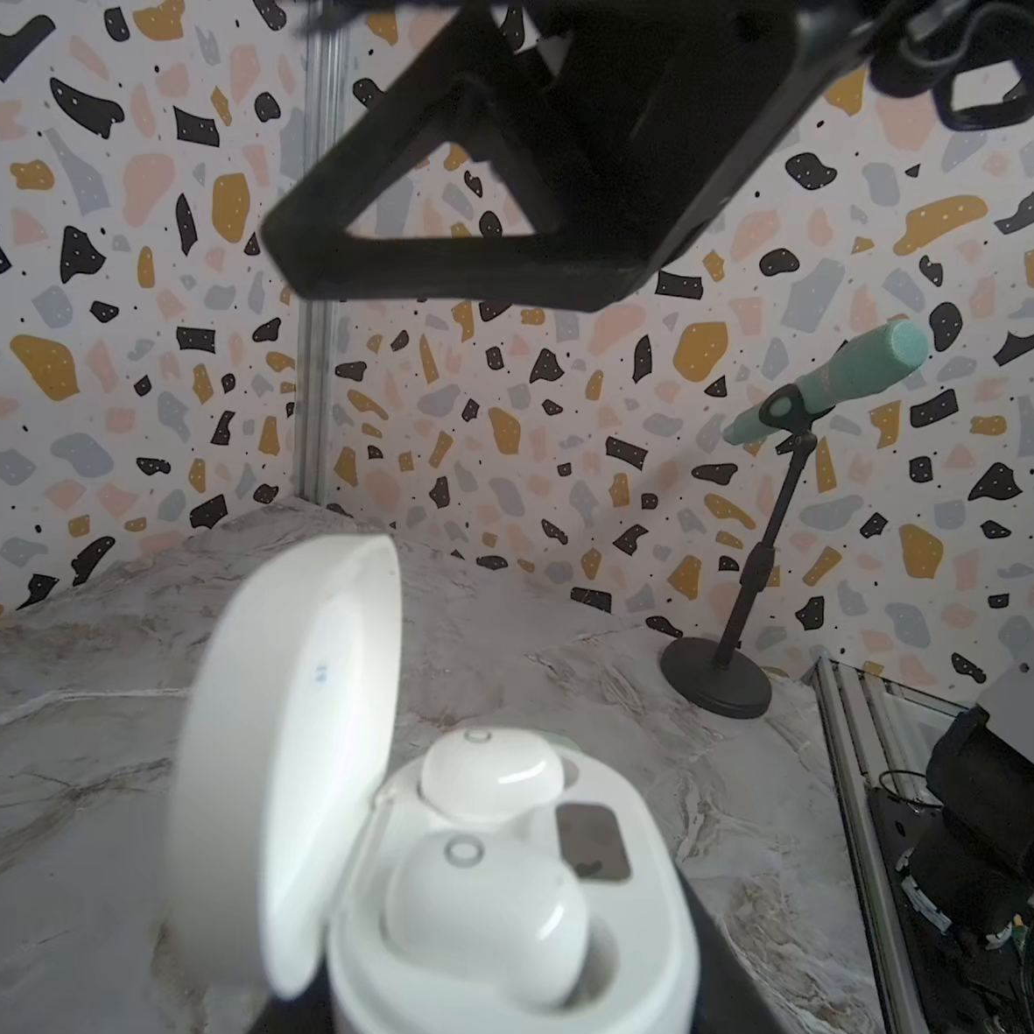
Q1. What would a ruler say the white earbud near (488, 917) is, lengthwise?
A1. From one end to the other, the white earbud near (488, 917) is roughly 2.2 cm.

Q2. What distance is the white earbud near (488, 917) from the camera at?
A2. In this image, the depth of the white earbud near (488, 917) is roughly 6.0 cm.

